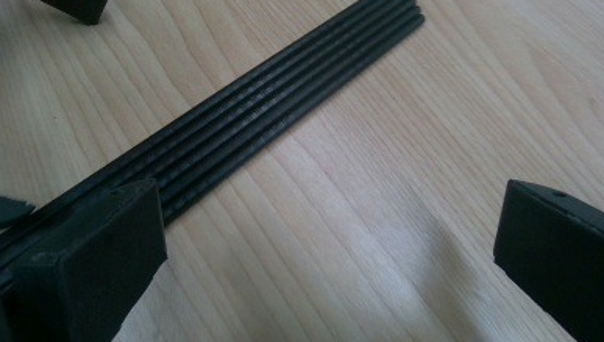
Measured in 3D, the distance from the strip at [280, 114] to the surface at [484, 161] is 3.1 inches.
The camera sees the surface at [114, 49] at a depth of 5.9 inches.
In this image, the depth of the strip at [280, 114] is roughly 5.2 inches.
The estimated depth of the surface at [484, 161] from the camera is 5.0 inches.
The distance from the camera to the surface at [306, 260] is 4.5 inches.
The camera depth at the surface at [394, 125] is 5.2 inches.
